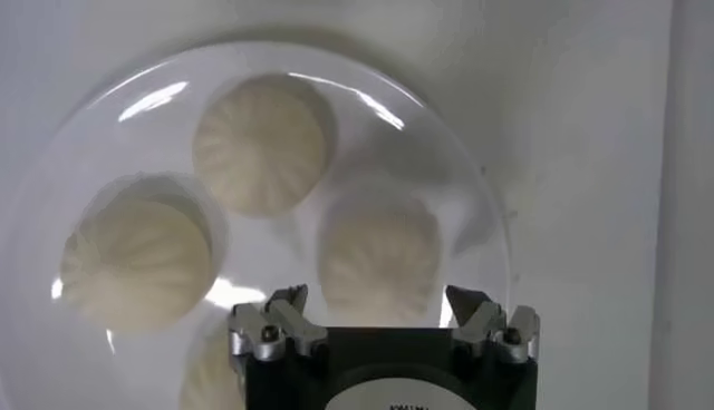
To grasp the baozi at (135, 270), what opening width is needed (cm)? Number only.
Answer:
7.6
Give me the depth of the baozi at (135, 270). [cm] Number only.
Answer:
19.6
